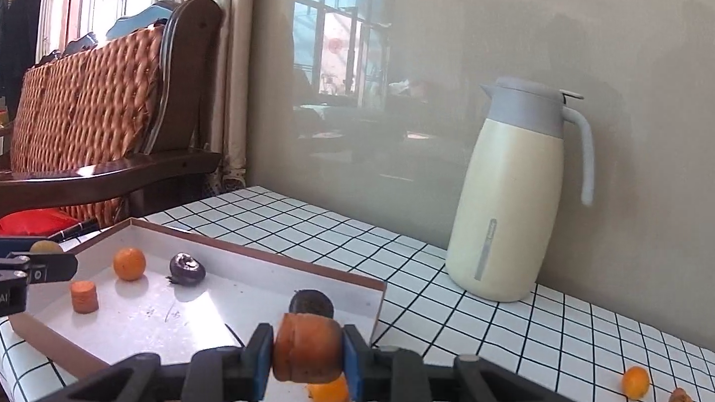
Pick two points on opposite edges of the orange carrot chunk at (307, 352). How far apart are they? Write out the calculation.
Physical span ≈ 2.5 cm
Endpoints: (307, 383), (309, 313)
Span in pixels = √((309 − 307)² + (383 − 313)²) = 70 px
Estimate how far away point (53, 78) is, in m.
1.087
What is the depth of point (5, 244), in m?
0.180
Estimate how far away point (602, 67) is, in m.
0.347
